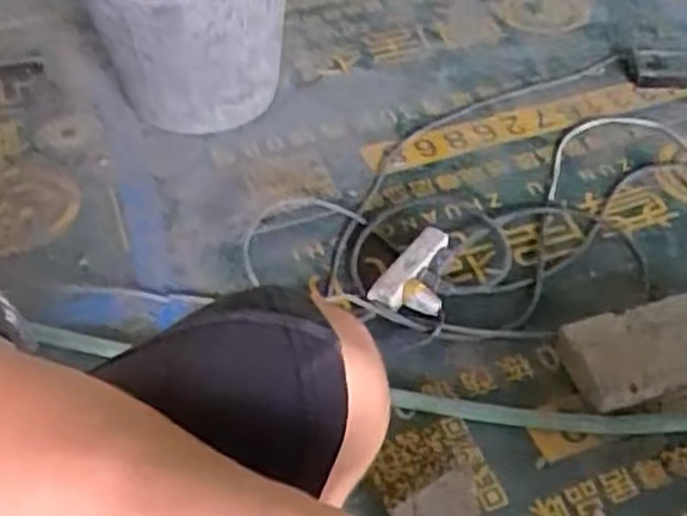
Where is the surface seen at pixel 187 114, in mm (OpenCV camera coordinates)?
(-213, -197, 1136)

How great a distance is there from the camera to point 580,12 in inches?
53.34

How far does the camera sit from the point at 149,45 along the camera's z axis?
3.492 feet

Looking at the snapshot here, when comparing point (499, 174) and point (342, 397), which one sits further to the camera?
point (499, 174)

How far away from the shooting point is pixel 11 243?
1059 mm

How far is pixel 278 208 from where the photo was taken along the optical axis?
108.7cm

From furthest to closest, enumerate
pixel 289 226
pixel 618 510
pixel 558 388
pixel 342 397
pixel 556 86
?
1. pixel 556 86
2. pixel 289 226
3. pixel 558 388
4. pixel 618 510
5. pixel 342 397

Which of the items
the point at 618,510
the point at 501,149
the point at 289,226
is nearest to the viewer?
the point at 618,510

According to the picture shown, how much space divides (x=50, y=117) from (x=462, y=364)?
2.301ft

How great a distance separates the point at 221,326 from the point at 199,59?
29.09 inches

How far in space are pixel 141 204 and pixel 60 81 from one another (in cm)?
28.1

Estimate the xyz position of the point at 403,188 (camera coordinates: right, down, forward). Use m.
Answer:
(0.083, -0.095, 1.109)

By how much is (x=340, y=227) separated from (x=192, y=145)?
0.248m

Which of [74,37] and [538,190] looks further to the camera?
[74,37]

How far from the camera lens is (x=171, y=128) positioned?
1156 mm

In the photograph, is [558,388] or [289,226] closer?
[558,388]

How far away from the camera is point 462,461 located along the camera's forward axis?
83.0 cm

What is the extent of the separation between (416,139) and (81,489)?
91.0cm

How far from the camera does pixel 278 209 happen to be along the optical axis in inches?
42.72

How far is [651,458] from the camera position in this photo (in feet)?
2.668

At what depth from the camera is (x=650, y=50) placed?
1.258 m

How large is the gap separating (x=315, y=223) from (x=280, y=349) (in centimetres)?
67.9

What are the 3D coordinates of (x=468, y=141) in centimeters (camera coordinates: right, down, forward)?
(18.2, -16.9, 117.9)
